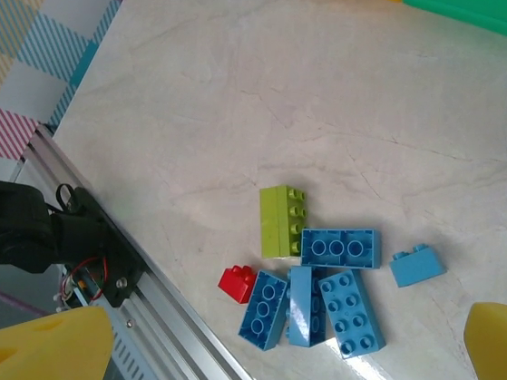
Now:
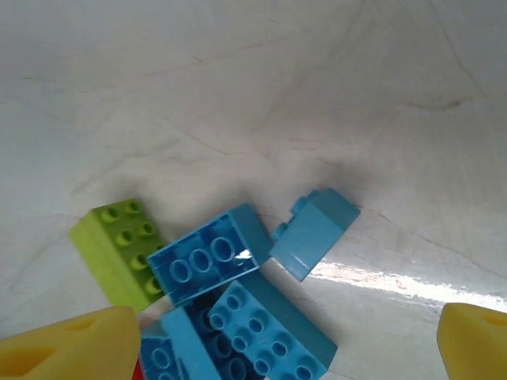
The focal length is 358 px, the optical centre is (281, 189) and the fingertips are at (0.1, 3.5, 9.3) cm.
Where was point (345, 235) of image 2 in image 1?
[429, 280]
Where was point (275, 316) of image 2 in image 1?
[363, 303]
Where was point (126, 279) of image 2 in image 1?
[282, 234]
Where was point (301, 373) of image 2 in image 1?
[362, 342]
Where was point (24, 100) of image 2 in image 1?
[264, 99]
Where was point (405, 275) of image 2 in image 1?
[455, 322]
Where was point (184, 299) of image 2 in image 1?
[311, 264]
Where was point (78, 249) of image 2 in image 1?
[260, 202]
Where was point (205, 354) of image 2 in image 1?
[309, 302]
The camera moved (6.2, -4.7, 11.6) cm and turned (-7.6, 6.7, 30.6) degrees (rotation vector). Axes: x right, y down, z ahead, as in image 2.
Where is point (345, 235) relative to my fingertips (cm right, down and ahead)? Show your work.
In image 1: (429, 280)
Lens distortion: small
Corrected for the turn = (429, 280) rotated by (7.6, -6.7, -30.6) degrees = (394, 158)
Disparity in y = 158 − 235 = -77 px
Pixels from centre = 158 − 189 = -31 px
Depth = (focal length × move down − pixels from centre × move ahead) / disparity = (358 × (-4.7) − (-31) × 11.6) / (-77) = (-1682.6 − (-359.6)) / (-77) = -1323 / (-77) = 17.2 cm
Right of the camera = (x − centre x) × depth / focal length = (345 − 281) × 17.2 / 358 = 3.1 cm
Down from the camera = (y − centre y) × depth / focal length = (235 − 189) × 17.2 / 358 = 2.2 cm
Offset = (right, down, depth) − fingertips = (3.1, 2.2, 17.2) − (0.1, 3.5, 9.3) = (3.0, -1.3, 7.9) cm
If I closed now, would that point be between the fingertips? no
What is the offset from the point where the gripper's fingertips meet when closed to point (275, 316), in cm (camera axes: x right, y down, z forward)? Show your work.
In image 1: (363, 303)
Lens distortion: small
Corrected for the turn = (363, 303) rotated by (7.6, -6.7, -30.6) degrees = (352, 209)
Disparity in y = 209 − 316 = -107 px
Pixels from centre = 209 − 189 = 20 px
Depth = (focal length × move down − pixels from centre × move ahead) / disparity = (358 × (-4.7) − 20 × 11.6) / (-107) = (-1682.6 − 232) / (-107) = -1914.6 / (-107) = 17.9 cm
Right of the camera = (x − centre x) × depth / focal length = (275 − 281) × 17.9 / 358 = -0.3 cm
Down from the camera = (y − centre y) × depth / focal length = (316 − 189) × 17.9 / 358 = 6.3 cm
Offset = (right, down, depth) − fingertips = (-0.3, 6.3, 17.9) − (0.1, 3.5, 9.3) = (-0.4, 2.8, 8.6) cm
If I closed now, would that point be between the fingertips? no
